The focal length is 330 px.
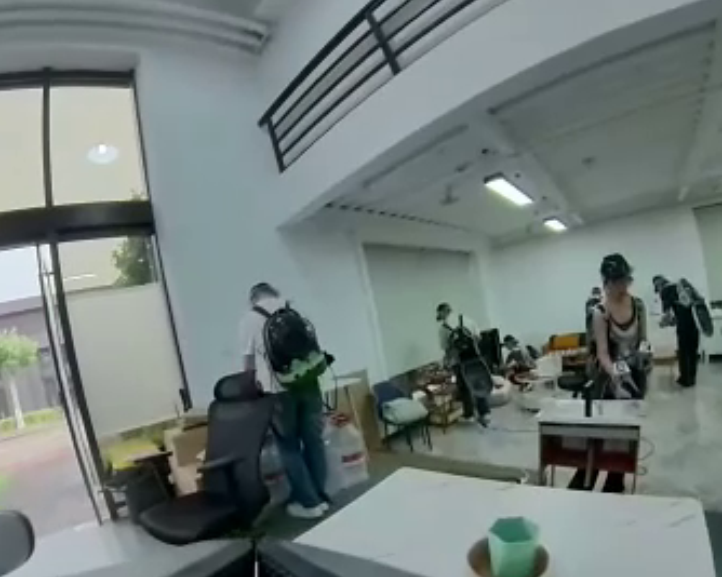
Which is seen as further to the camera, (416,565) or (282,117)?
(282,117)

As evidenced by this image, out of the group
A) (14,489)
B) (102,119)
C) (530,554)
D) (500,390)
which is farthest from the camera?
(500,390)

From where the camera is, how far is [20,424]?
5.392ft

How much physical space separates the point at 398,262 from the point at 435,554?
4797mm

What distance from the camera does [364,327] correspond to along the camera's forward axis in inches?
159.16

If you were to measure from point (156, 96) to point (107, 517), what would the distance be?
13.598 ft

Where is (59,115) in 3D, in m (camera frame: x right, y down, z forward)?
(-2.705, -1.957, 2.303)

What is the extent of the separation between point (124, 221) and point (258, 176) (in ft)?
4.904

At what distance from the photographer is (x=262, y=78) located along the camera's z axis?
3.737 metres

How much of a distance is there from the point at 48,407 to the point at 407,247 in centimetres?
514.6

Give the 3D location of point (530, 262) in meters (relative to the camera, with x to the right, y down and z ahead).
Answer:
(2.936, -0.532, 5.829)

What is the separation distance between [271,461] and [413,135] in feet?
8.314

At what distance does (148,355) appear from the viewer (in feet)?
7.957

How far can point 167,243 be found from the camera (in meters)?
2.630

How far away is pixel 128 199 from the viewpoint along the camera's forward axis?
8.515ft

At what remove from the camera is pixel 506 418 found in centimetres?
415.2

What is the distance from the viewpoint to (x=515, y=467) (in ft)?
8.663

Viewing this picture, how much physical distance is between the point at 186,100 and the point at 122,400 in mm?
3159

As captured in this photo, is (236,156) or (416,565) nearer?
(416,565)

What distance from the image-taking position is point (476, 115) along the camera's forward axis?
8.148ft

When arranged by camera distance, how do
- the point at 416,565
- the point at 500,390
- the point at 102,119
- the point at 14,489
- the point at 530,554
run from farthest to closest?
the point at 500,390 → the point at 102,119 → the point at 14,489 → the point at 416,565 → the point at 530,554

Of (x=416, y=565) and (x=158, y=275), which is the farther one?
(x=158, y=275)

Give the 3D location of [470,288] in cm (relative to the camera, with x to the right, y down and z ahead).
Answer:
(207.6, -4.3, 649.2)
